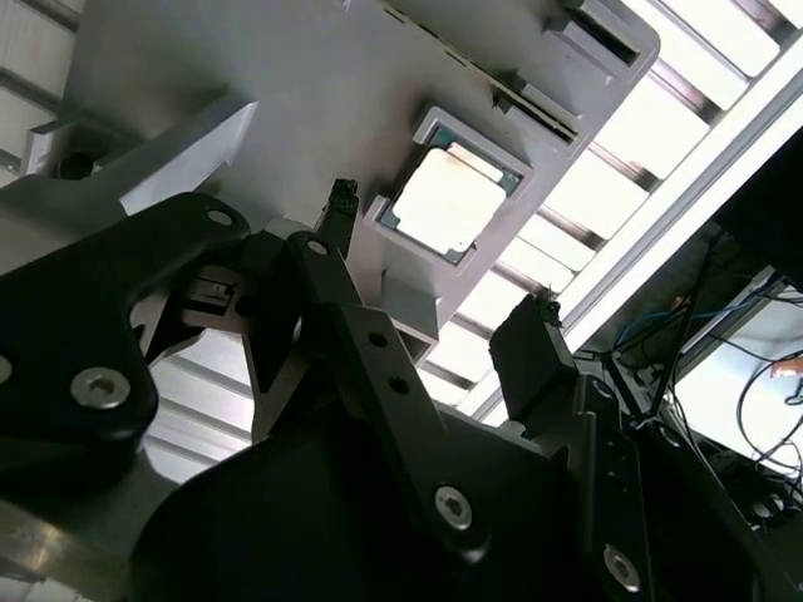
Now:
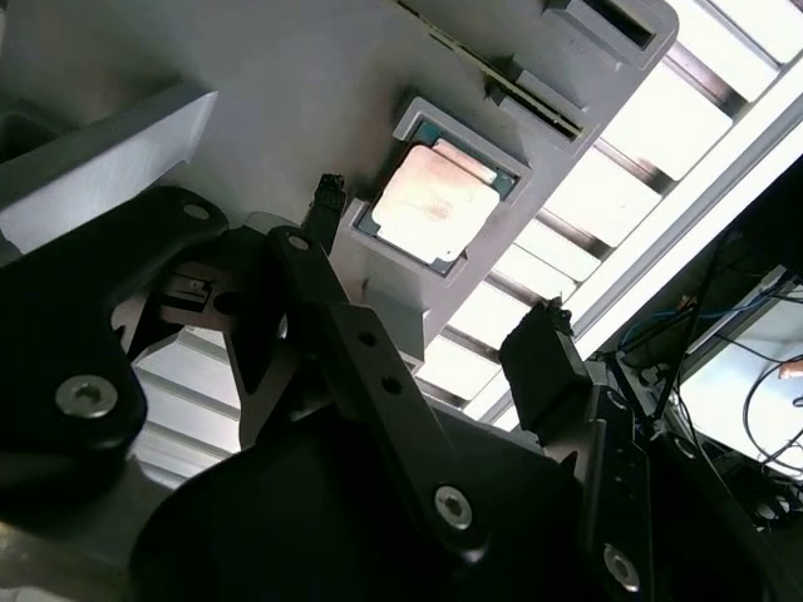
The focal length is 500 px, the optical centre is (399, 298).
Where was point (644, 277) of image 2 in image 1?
[634, 267]
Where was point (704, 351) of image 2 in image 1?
[698, 351]
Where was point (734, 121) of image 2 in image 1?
[711, 126]
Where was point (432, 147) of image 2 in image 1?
[446, 150]
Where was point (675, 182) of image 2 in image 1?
[660, 181]
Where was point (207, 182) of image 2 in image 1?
[245, 181]
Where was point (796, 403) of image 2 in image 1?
[788, 401]
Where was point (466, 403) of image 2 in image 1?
[473, 385]
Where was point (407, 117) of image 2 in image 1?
[425, 123]
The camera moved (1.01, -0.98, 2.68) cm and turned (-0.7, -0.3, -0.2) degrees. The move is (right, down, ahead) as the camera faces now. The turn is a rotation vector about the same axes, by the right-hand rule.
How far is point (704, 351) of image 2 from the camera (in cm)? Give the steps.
Match in image 1: (698, 351)
Lens distortion: small
Without the rotation = (698, 351) rotated by (0.7, 0.3, 0.2) degrees = (701, 346)
Disparity in y = 346 - 351 = -5 px, too small to triangulate
Depth by eye ≈ 118.7 cm
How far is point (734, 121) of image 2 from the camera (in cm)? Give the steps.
Match in image 1: (711, 126)
Lens distortion: small
Without the rotation = (711, 126) rotated by (0.7, 0.3, 0.2) degrees = (717, 120)
Disparity in x = 717 - 734 = -17 px
Pixels from centre = 717 - 399 = 318 px
Depth = (focal length × move right - pixels from centre × move ahead) / disparity = (500 × 1.01 - 318 × 2.68) / (-17) = (505 - 852.24) / (-17) = -347.24 / (-17) = 20.4 cm
